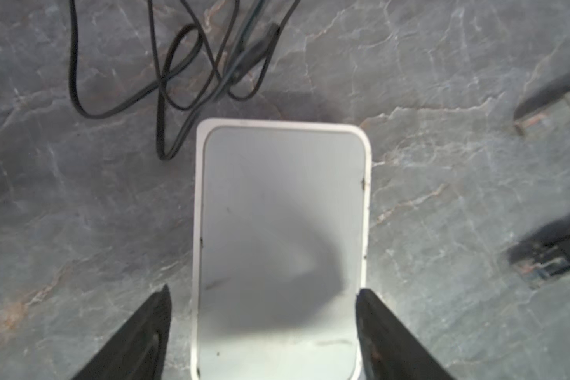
**Along the image's horizontal, which way should someone push the black network plug to move it toward the white switch, right or left?**
left

**If this photo were mirrored horizontally, on which side of the black network plug would the gripper appear, left or right?**
right

